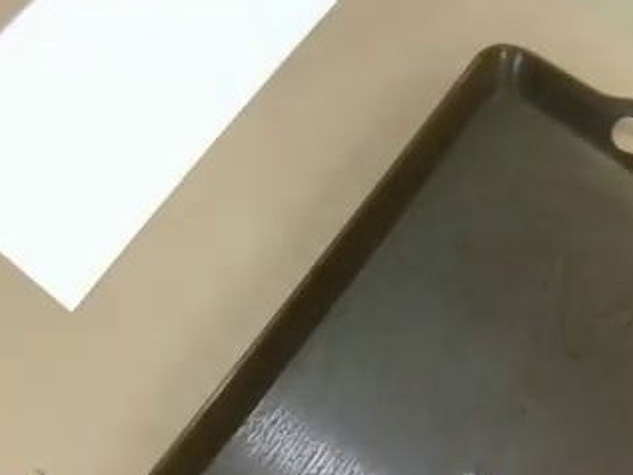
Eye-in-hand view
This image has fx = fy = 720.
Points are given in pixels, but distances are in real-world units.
Input: Can you estimate how far pixel (254, 230) is from pixel (402, 8)? No need to be exact. Tell me briefly.
Output: Roughly 203 mm in a straight line.
Input: what depth is pixel (60, 276) at
No need to be exact. Tell me briefly.
Output: That's 461 mm.
Input: How do pixel (540, 30) and pixel (104, 370) compare, which is closer to the camera? Tell me briefly.
Output: Pixel (104, 370) is closer.
Input: Pick the nearer of pixel (402, 8) and pixel (246, 412). Tell me briefly.
Output: Pretty sure it's pixel (246, 412).
Input: how far is it pixel (540, 30) to pixel (104, 370)
No need to be exact. Tell me briefly.
Output: My estimate is 385 mm.
Input: What's the z-distance of pixel (254, 230) from the camera? No need to be exact. Tell me briefly.
Output: 461 mm from the camera.
Input: Please tell me the depth of pixel (462, 270) as seen from the camera. No need to be exact. Tell me briefly.
Output: It's roughly 440 mm from the lens.
